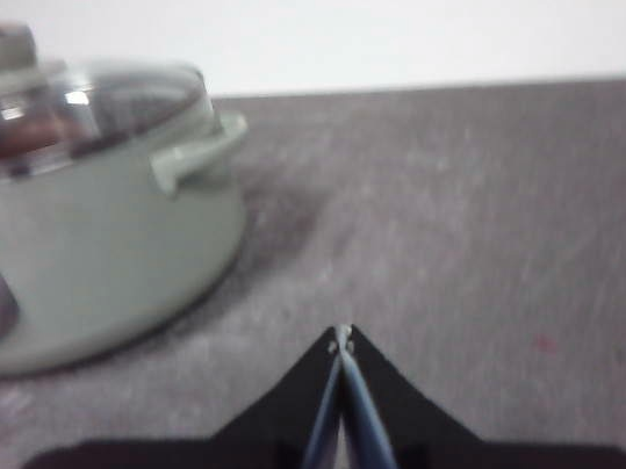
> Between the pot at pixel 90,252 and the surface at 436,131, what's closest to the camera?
The pot at pixel 90,252 is closest.
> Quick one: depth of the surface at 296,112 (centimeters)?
Close to 73.1 centimeters.
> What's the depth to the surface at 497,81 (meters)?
I'd estimate 0.705 meters.
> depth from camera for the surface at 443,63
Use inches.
28.6 inches from the camera.
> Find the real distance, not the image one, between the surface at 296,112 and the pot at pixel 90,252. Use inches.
I'd say 19.1 inches.
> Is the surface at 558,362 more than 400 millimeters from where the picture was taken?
No
